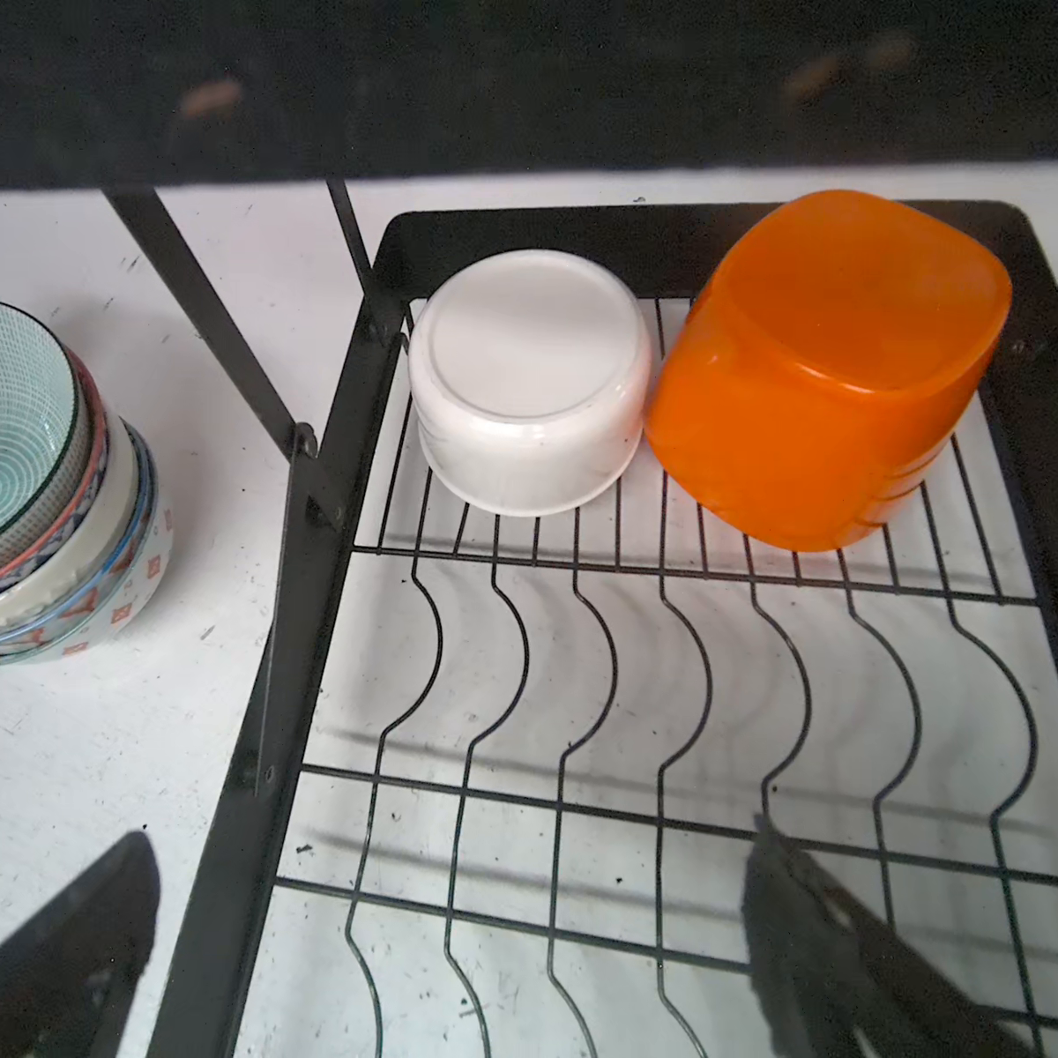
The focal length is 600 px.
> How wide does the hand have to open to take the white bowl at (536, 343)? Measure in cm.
9.5 cm.
